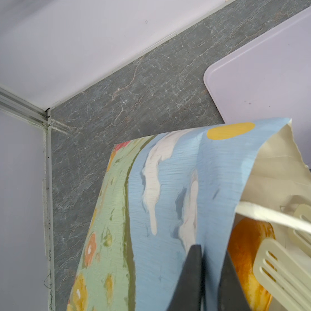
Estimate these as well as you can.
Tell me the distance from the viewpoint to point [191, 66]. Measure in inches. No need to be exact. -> It's roughly 17 inches from the lens.
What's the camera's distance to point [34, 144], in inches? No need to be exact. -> Around 24 inches.
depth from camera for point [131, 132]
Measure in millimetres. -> Around 453 millimetres.
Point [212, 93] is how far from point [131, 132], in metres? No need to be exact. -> They're about 0.20 metres apart.
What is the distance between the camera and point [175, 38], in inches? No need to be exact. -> It's 19 inches away.
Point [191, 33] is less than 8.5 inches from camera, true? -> Nope.
